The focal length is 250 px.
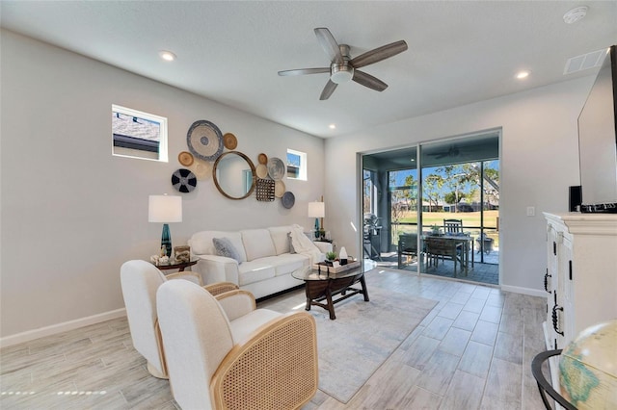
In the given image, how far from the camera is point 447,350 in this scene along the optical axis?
216cm

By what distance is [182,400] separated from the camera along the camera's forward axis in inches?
52.5

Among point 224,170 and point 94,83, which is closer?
point 94,83

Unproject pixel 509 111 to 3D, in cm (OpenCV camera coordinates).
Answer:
(294, -138, 368)

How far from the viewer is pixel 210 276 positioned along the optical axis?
307 cm

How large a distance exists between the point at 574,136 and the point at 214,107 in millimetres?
4966

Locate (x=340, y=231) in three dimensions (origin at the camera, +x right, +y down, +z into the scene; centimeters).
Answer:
(72, 59, 557)

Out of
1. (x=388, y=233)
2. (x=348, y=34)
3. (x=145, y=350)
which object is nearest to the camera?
(x=145, y=350)

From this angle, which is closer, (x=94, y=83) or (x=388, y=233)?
(x=94, y=83)

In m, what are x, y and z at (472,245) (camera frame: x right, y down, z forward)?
(2.80, 0.70, 4.29)

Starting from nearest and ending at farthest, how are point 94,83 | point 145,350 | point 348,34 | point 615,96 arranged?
point 615,96 < point 145,350 < point 348,34 < point 94,83

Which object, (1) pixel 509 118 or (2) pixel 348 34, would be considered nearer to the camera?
(2) pixel 348 34

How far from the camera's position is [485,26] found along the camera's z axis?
2254 millimetres

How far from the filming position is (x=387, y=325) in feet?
8.56

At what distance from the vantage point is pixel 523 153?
359cm

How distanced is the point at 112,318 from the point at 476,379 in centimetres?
362

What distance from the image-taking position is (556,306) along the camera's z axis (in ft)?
5.65

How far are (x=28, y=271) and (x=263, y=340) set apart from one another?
8.92 ft

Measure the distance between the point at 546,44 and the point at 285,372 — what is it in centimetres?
372

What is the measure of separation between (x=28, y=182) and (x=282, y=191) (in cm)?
330

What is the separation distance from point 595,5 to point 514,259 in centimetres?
297

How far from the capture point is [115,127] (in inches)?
117

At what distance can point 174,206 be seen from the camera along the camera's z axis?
2.87 meters
